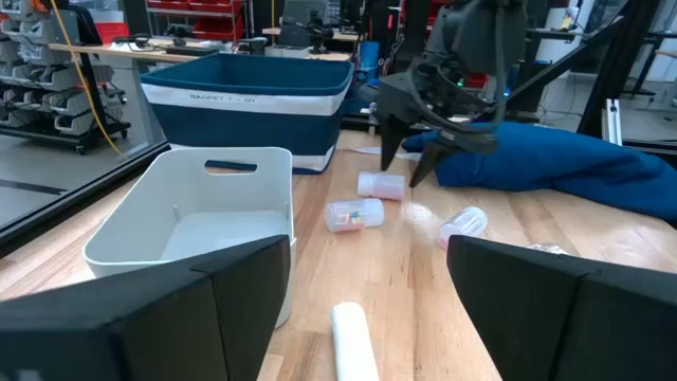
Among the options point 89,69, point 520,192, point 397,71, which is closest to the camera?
point 520,192

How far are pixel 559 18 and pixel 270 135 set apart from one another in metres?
3.85

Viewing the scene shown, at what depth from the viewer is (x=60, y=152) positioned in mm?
2573

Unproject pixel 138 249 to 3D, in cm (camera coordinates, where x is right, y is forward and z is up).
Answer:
(-17.5, 29.3, -4.8)

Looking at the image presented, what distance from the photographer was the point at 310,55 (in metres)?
2.15

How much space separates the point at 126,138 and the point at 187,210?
9.851 feet

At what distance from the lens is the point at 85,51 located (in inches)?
80.05

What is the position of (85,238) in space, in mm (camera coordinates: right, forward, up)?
(-271, 359, -48)

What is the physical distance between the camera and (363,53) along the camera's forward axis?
3574 millimetres

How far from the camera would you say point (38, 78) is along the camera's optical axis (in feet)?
7.63

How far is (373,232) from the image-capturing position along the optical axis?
0.39 m

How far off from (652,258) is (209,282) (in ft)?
1.58

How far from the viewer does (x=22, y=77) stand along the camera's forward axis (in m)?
2.35

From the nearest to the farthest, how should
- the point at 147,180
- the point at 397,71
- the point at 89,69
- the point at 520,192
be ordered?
the point at 147,180 → the point at 520,192 → the point at 397,71 → the point at 89,69

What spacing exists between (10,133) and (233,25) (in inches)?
97.18

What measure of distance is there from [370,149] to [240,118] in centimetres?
24.7

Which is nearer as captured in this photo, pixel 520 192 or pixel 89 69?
pixel 520 192

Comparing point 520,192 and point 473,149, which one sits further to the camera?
point 520,192

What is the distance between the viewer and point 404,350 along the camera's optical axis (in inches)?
10.03

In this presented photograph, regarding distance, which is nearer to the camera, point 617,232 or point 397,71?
point 617,232

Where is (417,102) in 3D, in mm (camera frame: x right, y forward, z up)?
(77, 347, 93)

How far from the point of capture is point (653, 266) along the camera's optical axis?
14.12 inches

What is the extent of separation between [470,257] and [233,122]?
43.2 cm
